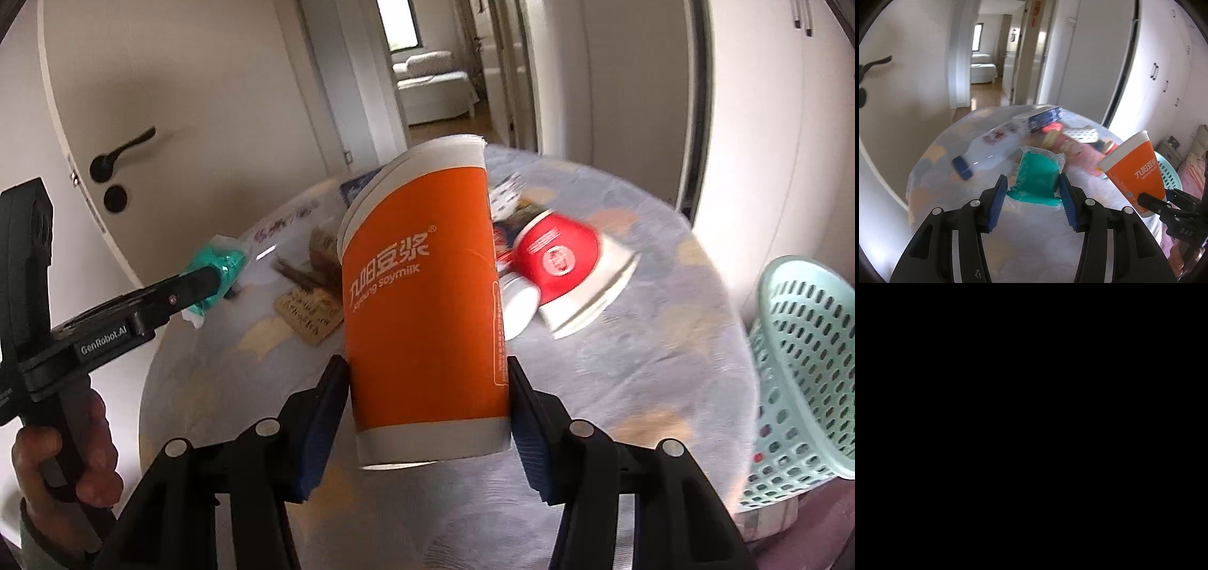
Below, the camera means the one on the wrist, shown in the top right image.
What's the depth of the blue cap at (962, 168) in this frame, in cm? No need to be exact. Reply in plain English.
About 18 cm from the camera.
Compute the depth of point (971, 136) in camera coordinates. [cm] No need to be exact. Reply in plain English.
It's about 28 cm away.
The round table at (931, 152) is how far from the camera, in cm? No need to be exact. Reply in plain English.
The camera is 22 cm from the round table at (931, 152).
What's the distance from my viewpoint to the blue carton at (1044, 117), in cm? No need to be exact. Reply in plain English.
Maybe 32 cm.
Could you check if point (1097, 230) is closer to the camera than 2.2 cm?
no
